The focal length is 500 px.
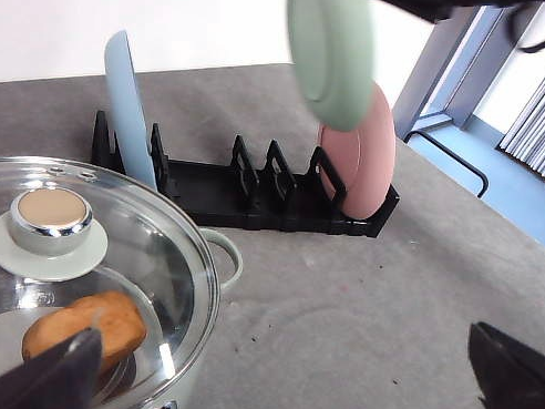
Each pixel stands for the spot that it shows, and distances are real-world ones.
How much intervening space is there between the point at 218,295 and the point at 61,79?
585 millimetres

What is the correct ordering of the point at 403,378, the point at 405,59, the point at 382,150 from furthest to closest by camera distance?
the point at 405,59, the point at 382,150, the point at 403,378

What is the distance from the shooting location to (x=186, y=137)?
31.78 inches

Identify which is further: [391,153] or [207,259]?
[391,153]

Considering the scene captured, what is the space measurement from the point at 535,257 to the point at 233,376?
0.64 metres

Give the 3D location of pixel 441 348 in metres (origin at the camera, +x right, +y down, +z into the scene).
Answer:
(0.212, 0.181, 0.621)

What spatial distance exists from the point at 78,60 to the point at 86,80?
3.3 cm

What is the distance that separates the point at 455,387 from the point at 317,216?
292mm

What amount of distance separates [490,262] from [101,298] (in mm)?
647

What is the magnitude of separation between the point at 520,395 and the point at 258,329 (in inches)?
18.92

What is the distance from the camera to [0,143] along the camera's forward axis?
65.5 centimetres

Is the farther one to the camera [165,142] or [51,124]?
[165,142]

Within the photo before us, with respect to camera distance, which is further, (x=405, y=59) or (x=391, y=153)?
(x=405, y=59)

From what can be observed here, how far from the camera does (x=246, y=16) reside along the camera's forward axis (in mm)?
1025

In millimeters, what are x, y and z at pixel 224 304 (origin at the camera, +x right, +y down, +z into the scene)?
(-54, 112, 565)

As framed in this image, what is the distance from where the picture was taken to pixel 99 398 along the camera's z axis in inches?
15.44

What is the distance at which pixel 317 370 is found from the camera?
53.4 cm

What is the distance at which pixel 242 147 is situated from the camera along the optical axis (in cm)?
69.6

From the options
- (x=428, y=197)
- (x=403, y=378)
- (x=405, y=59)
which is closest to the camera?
(x=403, y=378)

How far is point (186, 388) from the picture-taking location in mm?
350

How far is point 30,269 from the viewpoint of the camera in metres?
0.32

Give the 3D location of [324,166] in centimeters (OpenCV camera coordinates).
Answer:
(7.6, -5.6, 73.9)

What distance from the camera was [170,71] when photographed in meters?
0.97
